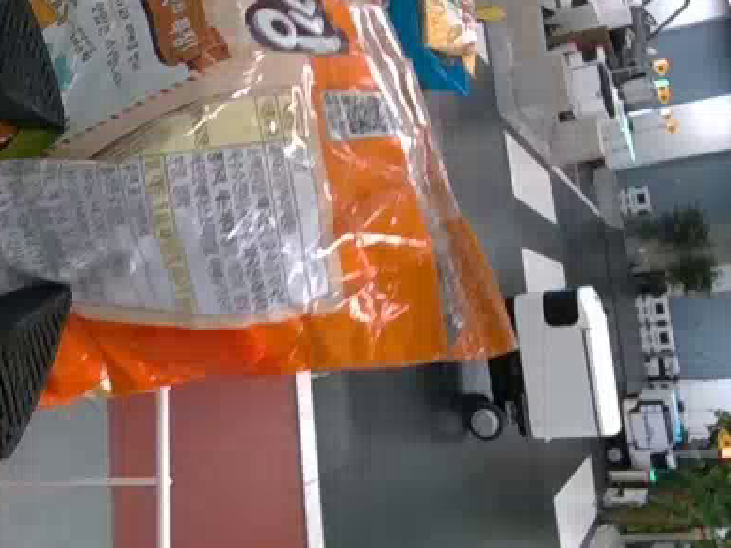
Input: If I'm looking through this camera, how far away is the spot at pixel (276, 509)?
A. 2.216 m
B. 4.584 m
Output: A.
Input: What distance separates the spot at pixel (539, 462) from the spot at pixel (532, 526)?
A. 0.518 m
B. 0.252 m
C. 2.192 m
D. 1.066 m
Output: A.
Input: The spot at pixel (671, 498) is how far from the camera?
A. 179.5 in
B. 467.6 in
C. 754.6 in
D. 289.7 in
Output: D.
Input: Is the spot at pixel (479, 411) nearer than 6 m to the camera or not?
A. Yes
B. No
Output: A.
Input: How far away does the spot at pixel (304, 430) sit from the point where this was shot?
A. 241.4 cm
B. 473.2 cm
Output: A.
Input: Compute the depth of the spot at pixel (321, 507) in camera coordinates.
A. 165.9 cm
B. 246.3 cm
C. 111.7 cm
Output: B.
